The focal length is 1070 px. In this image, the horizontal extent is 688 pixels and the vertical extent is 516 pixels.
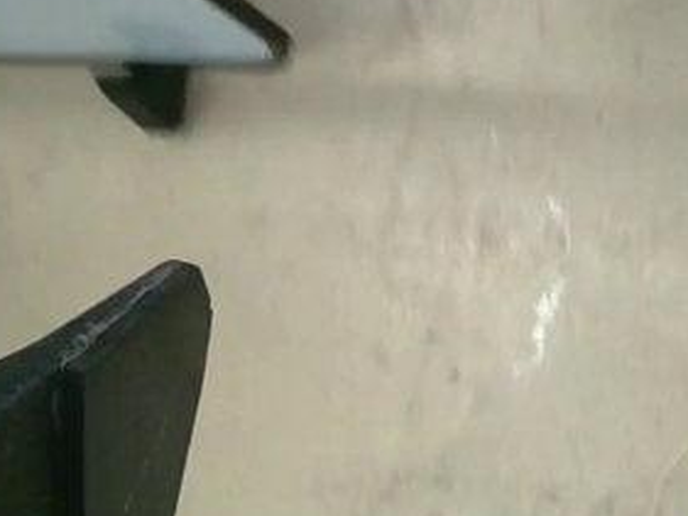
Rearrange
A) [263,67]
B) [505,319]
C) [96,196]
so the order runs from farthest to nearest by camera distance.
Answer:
1. [96,196]
2. [263,67]
3. [505,319]

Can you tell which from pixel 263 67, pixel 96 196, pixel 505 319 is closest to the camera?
pixel 505 319

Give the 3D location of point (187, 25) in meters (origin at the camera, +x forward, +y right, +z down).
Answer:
(0.297, -0.042, -0.065)

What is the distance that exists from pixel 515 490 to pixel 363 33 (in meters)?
0.141

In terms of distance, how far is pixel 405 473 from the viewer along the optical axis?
31.5 cm

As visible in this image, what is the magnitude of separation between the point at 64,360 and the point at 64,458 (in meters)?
0.013

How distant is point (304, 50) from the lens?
0.335 meters

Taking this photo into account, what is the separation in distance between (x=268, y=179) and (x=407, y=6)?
0.072 meters

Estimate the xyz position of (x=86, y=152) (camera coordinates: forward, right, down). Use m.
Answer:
(0.388, -0.089, -0.038)

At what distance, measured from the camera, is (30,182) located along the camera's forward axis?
1.327 ft

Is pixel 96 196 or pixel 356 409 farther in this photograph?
pixel 96 196

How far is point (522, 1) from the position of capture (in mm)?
292

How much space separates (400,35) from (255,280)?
0.091 meters

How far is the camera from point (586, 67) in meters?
0.281

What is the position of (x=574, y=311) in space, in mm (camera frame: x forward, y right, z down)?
(284, 62, 14)

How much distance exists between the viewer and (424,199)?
0.310 metres

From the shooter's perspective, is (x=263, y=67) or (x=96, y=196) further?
(x=96, y=196)

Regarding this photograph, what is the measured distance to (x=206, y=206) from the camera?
1.170ft

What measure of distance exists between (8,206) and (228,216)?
0.105 m

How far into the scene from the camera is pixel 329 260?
1.080 ft

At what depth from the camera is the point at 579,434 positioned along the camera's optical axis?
28.4 centimetres

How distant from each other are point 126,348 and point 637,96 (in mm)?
185
